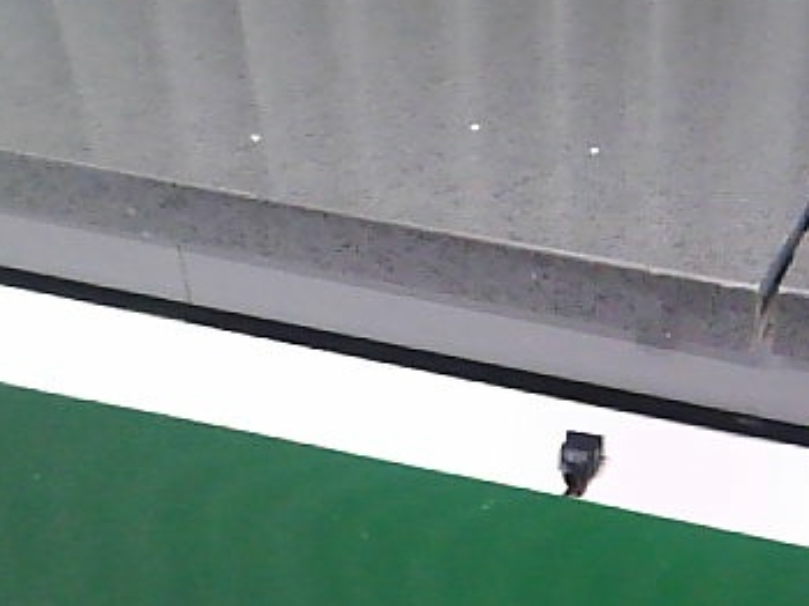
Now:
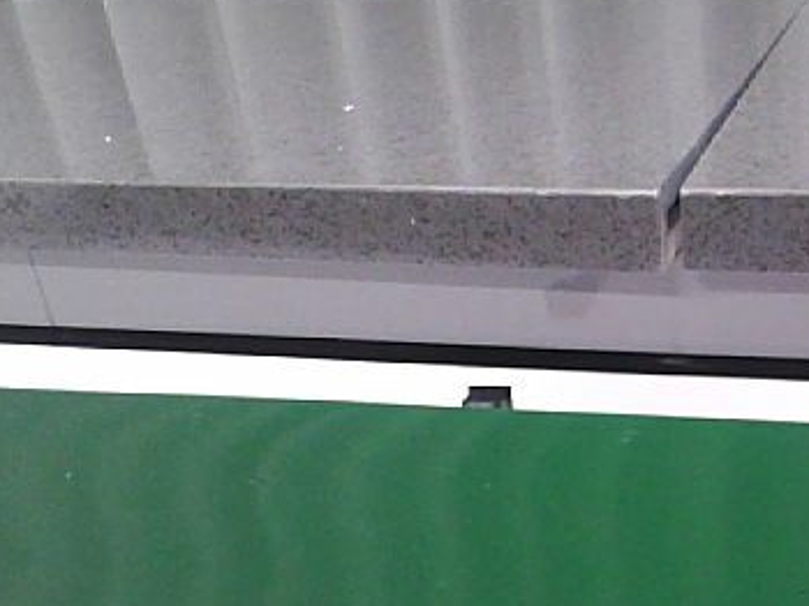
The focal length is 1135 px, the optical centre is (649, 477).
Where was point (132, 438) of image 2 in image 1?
[300, 492]
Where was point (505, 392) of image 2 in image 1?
[597, 441]
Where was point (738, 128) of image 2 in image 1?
out of view
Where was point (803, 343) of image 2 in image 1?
out of view
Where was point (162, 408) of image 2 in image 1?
[322, 461]
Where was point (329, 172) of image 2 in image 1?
[461, 215]
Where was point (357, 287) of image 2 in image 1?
[472, 318]
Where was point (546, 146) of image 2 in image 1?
[658, 211]
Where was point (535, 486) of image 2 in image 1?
[638, 595]
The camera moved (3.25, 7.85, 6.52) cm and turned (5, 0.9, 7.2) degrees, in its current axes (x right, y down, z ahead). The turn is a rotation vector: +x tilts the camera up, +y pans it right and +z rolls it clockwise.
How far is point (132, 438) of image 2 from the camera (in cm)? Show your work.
Match in image 1: (300, 492)
Lens distortion: small
Corrected for the turn = (300, 492) rotated by (-5, -0.9, -7.2) degrees = (289, 637)
Parallax in y = 637 − 438 = 199 px
Pixels from centre = 637 − 477 = 160 px
Depth = (focal length × move down − pixels from centre × move ahead) ÷ parallax = (1135 × 7.85 − 160 × 6.52) ÷ 199 = (8909.75 − 1043.2) ÷ 199 = 7866.55 ÷ 199 = 39.5 cm
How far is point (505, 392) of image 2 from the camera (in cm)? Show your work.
Match in image 1: (597, 441)
Lens distortion: small
Corrected for the turn = (597, 441) rotated by (-5, -0.9, -7.2) degrees = (581, 548)
Parallax in y = 548 − 392 = 156 px
Pixels from centre = 548 − 477 = 71 px
Depth = (focal length × move down − pixels from centre × move ahead) ÷ parallax = (1135 × 7.85 − 71 × 6.52) ÷ 156 = (8909.75 − 462.92) ÷ 156 = 8446.83 ÷ 156 = 54.1 cm
